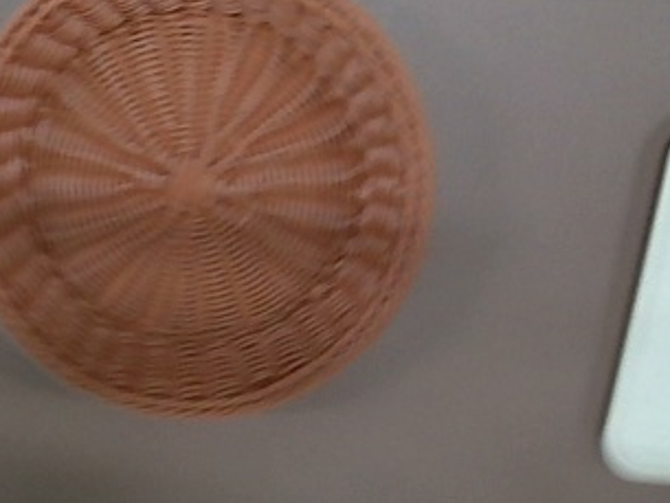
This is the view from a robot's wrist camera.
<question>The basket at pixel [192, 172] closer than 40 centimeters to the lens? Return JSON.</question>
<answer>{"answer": false}</answer>
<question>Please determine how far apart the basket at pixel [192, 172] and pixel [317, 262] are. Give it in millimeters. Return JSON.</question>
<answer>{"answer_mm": 102}</answer>
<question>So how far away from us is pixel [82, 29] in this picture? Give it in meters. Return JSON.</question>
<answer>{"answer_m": 0.508}</answer>
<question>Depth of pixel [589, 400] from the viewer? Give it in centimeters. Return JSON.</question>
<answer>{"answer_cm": 63.5}</answer>
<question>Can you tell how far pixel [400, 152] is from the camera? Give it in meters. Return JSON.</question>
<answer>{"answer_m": 0.525}</answer>
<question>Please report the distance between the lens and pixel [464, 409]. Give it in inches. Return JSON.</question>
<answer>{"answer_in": 24.6}</answer>
